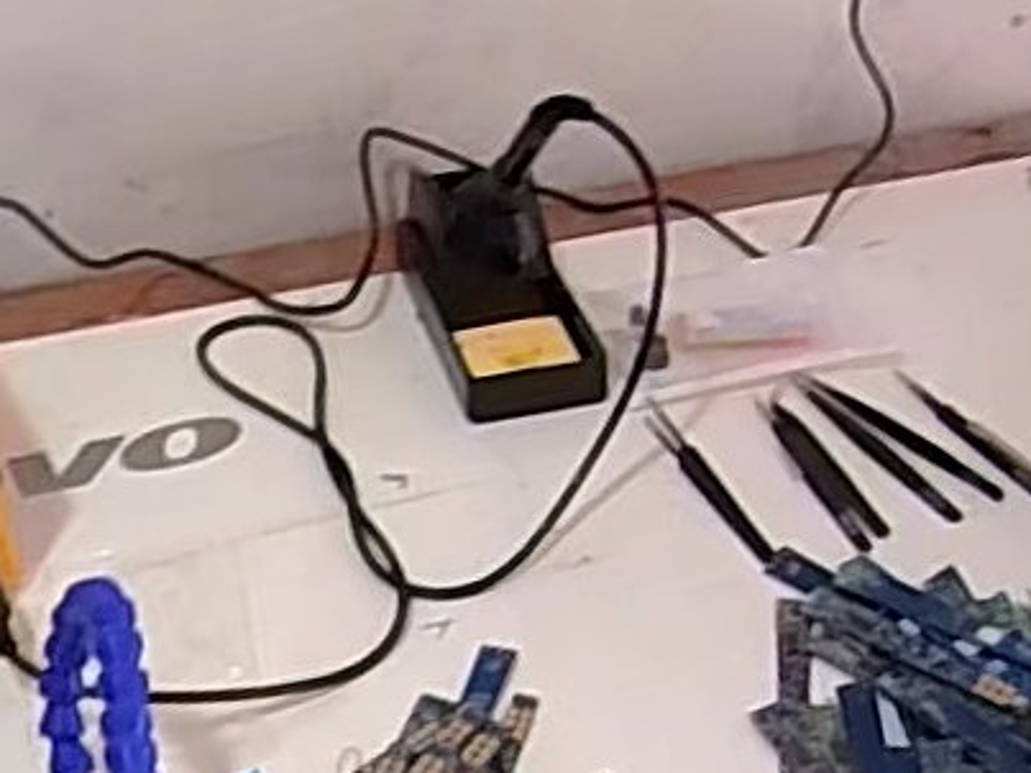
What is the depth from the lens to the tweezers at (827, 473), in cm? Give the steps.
Edges: (766, 402), (874, 540)
Physical span parallel to the image plane: about 8.0 cm
Span in pixels = sqrt((874 - 766)^2 + (540 - 402)^2) = 175 px
Focal length: about 1540 px
Depth = focal length * physical span / span in pixels = 1540 * 8.0 / 175 = 70.4 cm
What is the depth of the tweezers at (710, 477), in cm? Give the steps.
Edges: (648, 409), (772, 562)
Physical span parallel to the image plane: about 8.9 cm
Span in pixels = sqrt((772 - 648)^2 + (562 - 409)^2) = 197 px
Depth = focal length * physical span / span in pixels = 1540 * 8.9 / 197 = 69.6 cm
